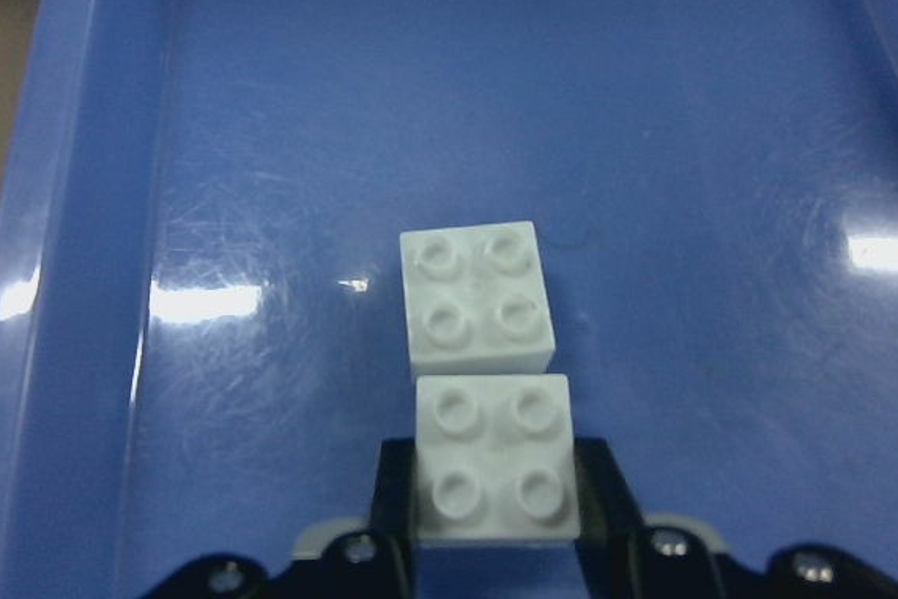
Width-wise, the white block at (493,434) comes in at 3 cm.
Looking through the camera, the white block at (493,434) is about 15 cm away.
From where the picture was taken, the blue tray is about 22 cm away.
